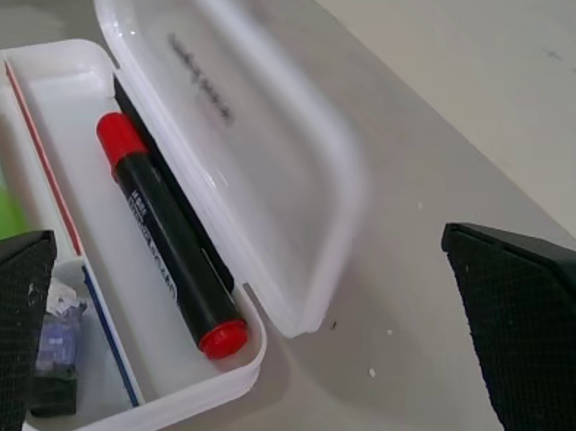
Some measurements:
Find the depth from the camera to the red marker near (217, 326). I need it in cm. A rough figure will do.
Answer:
19 cm
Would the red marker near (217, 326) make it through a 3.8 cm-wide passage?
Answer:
yes
